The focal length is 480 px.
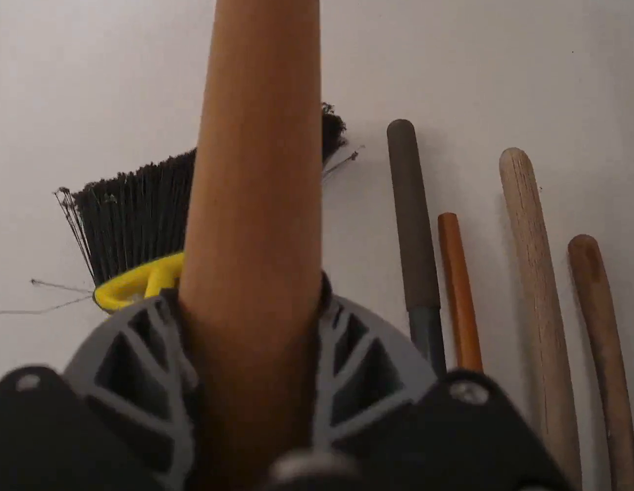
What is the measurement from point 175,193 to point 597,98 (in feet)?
1.790

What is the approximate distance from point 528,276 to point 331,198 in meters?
0.243

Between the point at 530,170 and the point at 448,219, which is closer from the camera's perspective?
the point at 530,170

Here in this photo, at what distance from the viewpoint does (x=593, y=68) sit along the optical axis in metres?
0.604

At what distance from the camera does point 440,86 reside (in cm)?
63.7

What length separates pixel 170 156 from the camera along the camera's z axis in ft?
2.200

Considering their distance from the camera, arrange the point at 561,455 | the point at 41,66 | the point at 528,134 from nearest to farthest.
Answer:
the point at 561,455 → the point at 528,134 → the point at 41,66

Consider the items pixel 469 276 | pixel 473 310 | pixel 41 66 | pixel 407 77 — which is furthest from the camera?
pixel 41 66

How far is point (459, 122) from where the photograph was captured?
0.611 m

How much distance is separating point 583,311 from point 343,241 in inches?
10.08

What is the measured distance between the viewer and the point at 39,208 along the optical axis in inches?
26.68

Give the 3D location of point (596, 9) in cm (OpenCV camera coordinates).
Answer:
(40.8, -32.4, 63.7)

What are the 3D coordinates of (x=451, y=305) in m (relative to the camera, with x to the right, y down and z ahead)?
(0.135, 0.060, 0.501)

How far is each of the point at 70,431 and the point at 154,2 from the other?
0.938 metres

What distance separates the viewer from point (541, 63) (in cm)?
62.1

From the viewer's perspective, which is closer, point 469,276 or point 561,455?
point 561,455

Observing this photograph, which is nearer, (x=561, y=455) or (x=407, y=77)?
(x=561, y=455)

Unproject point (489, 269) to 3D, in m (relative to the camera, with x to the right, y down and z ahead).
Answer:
(0.187, 0.028, 0.538)

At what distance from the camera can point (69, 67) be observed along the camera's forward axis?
2.602ft

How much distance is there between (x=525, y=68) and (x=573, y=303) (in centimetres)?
31.4

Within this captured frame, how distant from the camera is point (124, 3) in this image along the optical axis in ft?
2.757

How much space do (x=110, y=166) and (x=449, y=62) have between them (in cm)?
52.0

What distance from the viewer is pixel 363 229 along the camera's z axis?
22.80 inches
